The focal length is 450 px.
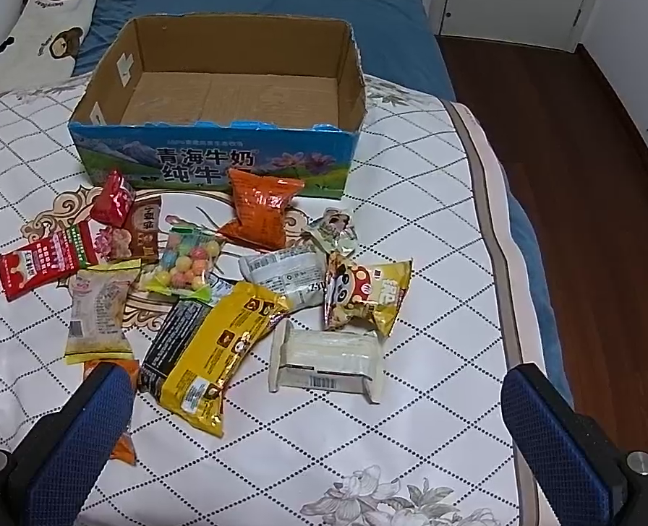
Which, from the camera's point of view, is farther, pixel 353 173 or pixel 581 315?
pixel 581 315

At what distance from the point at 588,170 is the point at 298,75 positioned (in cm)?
147.7

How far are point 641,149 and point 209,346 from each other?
207.5cm

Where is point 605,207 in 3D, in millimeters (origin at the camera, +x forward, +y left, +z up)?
(1498, -1110, 201)

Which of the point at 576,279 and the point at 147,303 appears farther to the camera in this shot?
the point at 576,279

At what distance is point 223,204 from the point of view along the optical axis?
1.727 feet

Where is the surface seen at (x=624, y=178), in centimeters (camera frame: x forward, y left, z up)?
(158.1, -129.5, 34.1)

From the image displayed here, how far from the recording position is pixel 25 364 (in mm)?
418

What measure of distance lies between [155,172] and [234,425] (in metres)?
0.304

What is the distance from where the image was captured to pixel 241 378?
0.453 m

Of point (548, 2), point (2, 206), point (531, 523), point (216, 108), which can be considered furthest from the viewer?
point (548, 2)

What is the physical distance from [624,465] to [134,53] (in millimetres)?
717

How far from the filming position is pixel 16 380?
1.339ft

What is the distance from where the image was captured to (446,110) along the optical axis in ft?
2.298

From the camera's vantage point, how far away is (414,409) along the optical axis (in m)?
0.445

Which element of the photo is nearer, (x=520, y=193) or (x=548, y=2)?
(x=520, y=193)

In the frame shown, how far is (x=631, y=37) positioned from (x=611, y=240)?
1.041m

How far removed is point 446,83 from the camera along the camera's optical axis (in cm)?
114.9

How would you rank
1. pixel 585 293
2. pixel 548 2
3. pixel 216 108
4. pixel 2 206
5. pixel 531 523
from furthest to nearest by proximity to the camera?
pixel 548 2 > pixel 585 293 > pixel 216 108 > pixel 2 206 > pixel 531 523

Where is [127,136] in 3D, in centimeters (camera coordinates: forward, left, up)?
(44.8, 21.8, 13.9)

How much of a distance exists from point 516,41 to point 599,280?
4.575 feet

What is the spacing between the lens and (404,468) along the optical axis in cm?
41.6

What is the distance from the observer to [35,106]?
0.566m
